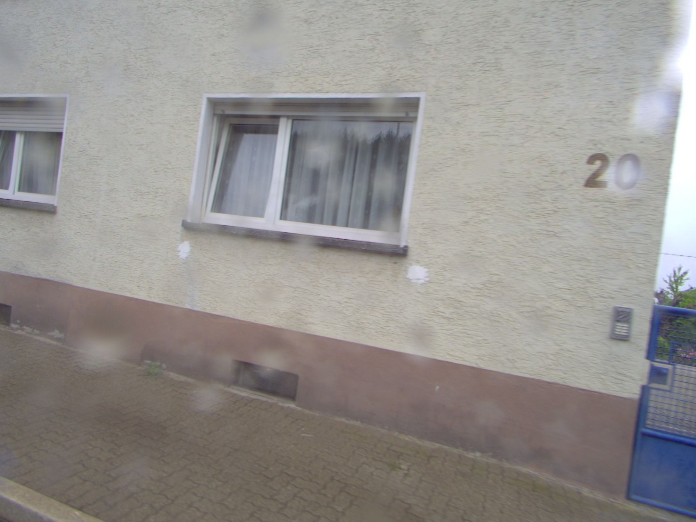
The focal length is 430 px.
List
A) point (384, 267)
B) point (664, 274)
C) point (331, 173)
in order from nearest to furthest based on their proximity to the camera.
1. point (664, 274)
2. point (384, 267)
3. point (331, 173)

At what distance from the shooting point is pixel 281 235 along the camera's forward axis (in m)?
4.38

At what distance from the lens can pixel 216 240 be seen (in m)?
4.64

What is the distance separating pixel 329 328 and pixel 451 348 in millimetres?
1158

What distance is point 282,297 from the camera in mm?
4349

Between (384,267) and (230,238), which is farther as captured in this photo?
(230,238)

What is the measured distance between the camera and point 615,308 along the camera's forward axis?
3.40 metres

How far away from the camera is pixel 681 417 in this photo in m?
7.72

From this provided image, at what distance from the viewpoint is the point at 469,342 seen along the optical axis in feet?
12.2

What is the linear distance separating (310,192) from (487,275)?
217 centimetres

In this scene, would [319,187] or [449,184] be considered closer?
[449,184]

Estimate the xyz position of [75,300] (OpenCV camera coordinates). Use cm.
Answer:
(-335, 47, 524)

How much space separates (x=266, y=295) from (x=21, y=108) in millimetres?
4704

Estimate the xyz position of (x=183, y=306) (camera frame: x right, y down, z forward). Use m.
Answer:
(-1.82, 0.48, 4.72)

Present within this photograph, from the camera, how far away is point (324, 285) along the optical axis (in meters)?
4.19

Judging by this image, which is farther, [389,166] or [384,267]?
[389,166]

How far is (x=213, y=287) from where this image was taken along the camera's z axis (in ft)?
15.1

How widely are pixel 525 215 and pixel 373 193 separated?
1.63 metres

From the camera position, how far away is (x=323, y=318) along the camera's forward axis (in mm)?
4180

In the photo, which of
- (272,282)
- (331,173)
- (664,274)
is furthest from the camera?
(331,173)

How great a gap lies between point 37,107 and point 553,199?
6.57m

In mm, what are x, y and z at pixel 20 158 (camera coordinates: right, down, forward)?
(-4626, -1385, 6044)

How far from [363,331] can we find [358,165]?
1.79m
